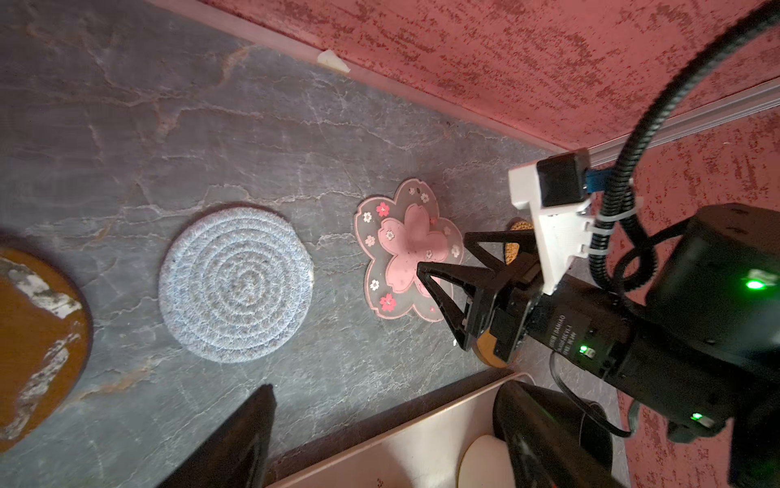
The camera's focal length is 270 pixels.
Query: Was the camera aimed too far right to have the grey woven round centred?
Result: yes
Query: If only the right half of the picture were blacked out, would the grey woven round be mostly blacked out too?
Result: no
